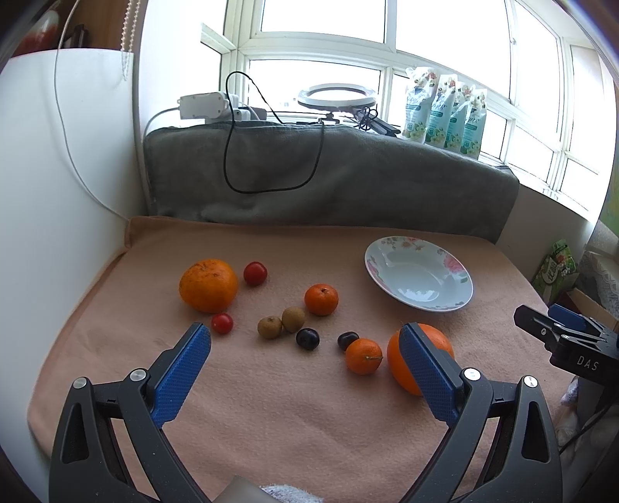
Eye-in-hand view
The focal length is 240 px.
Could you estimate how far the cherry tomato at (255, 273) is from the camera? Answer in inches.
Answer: Approximately 12.4 inches
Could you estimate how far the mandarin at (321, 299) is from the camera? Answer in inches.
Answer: Approximately 10.7 inches
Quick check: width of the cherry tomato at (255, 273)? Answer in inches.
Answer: Approximately 1.3 inches
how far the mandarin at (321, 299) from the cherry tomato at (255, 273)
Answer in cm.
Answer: Approximately 9.9 centimeters
